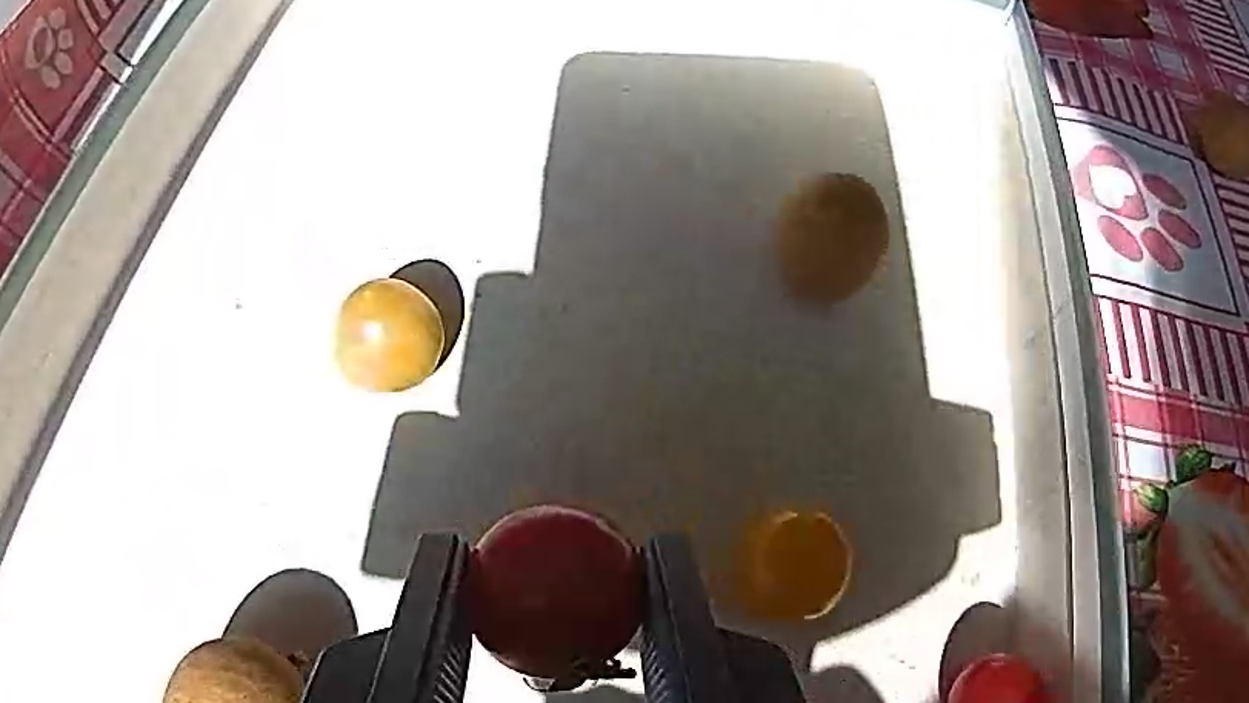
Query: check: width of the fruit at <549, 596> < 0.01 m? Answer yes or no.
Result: No
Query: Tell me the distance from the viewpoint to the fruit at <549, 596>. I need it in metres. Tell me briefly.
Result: In camera coordinates, the fruit at <549, 596> has a depth of 0.112 m.
